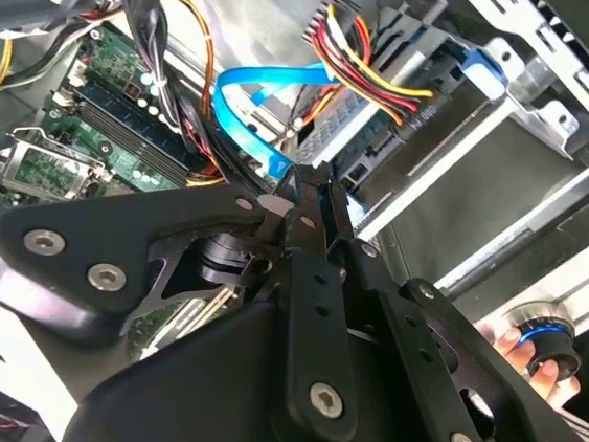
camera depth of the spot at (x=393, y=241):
291mm
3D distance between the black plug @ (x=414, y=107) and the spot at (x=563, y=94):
56mm
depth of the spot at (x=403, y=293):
117mm
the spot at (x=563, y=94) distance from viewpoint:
158mm
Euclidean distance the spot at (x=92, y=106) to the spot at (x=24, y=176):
105mm
